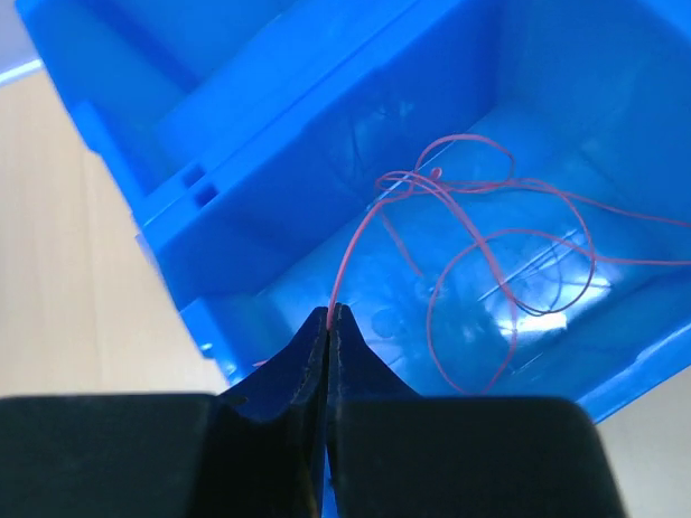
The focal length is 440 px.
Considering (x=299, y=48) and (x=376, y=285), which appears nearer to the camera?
(x=376, y=285)

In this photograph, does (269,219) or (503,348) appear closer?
(269,219)

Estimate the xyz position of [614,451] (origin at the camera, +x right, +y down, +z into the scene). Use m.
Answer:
(0.137, 0.098, 0.223)

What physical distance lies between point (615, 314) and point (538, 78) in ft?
0.404

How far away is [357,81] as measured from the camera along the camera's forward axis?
0.169 m

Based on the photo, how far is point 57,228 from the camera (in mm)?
334

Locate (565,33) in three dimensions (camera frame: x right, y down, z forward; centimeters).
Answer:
(9.1, -9.4, 18.1)

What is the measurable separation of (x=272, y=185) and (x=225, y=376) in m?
0.101

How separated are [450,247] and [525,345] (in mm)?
67

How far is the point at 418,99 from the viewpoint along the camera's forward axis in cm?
20.5

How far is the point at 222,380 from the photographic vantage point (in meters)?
0.281

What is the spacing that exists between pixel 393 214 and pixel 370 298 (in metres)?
0.052

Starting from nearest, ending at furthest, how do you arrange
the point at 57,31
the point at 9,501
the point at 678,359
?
the point at 9,501 < the point at 678,359 < the point at 57,31

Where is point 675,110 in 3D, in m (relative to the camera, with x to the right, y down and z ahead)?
(0.122, -0.055, 0.160)

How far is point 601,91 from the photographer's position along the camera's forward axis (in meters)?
0.187

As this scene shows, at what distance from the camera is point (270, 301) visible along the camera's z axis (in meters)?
0.276

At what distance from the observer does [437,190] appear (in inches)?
10.33

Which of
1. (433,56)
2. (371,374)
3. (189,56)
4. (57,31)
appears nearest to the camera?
(371,374)

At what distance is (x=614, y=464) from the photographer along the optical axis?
222 mm

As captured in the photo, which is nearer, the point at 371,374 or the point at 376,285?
the point at 371,374

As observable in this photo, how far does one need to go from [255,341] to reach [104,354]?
0.135 metres

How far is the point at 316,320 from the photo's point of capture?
0.420 feet

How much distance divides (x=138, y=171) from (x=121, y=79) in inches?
2.41
